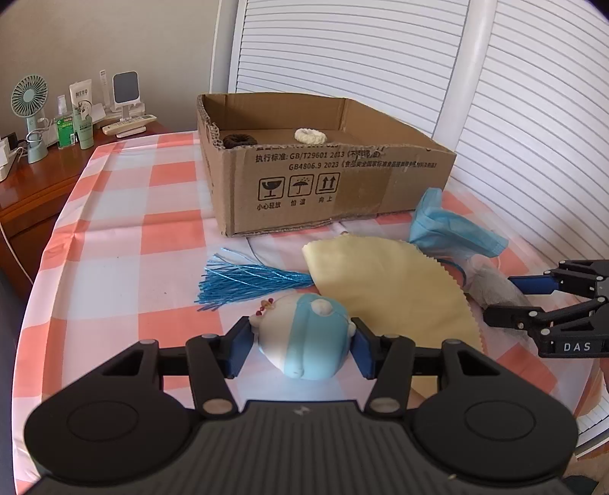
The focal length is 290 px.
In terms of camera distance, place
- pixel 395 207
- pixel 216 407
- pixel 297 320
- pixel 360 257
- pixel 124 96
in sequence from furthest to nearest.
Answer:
pixel 124 96
pixel 395 207
pixel 360 257
pixel 297 320
pixel 216 407

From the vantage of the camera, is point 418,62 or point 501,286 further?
point 418,62

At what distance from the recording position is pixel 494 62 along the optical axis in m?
0.309

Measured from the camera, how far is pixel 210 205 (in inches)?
10.05

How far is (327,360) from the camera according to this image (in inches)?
4.72

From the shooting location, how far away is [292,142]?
37.3 cm

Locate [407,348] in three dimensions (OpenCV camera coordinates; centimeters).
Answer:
(3.6, 3.2, 8.8)

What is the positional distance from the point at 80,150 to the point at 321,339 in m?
0.644

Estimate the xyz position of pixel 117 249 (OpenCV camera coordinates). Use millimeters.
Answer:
(-146, -4, 192)

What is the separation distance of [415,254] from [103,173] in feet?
1.142

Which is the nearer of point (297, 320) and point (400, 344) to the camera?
point (400, 344)

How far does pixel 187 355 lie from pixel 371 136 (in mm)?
404

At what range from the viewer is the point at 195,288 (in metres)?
0.183

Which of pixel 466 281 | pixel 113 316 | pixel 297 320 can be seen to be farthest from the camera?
pixel 466 281

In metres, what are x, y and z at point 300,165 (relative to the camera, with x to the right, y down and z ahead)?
(-0.001, -0.065, 0.201)

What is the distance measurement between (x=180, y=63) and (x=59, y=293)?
87.9cm

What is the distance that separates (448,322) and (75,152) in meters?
0.687

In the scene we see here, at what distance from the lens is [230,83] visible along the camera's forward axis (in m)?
0.851

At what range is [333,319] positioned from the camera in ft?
0.405

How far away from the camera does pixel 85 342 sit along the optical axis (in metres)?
0.132

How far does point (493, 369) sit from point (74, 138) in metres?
0.758

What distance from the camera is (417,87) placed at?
1.517 ft

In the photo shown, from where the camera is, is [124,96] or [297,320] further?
[124,96]
